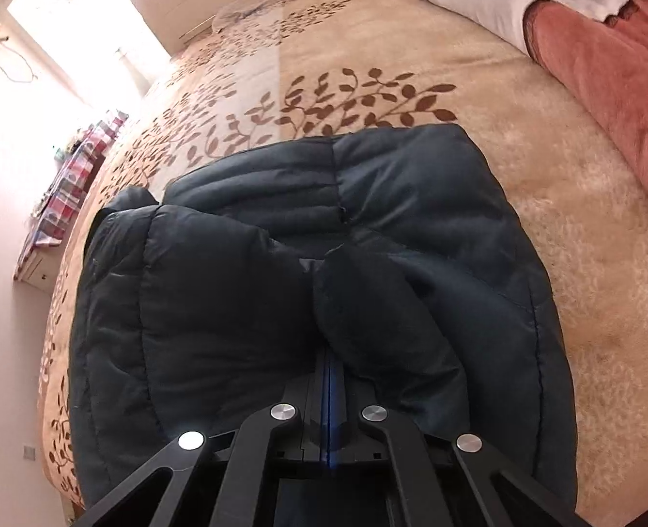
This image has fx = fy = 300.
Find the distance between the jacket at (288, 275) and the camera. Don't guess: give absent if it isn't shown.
133 mm
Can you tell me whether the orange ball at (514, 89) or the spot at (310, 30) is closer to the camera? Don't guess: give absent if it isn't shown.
absent
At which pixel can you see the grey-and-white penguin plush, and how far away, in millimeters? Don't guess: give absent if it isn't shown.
absent
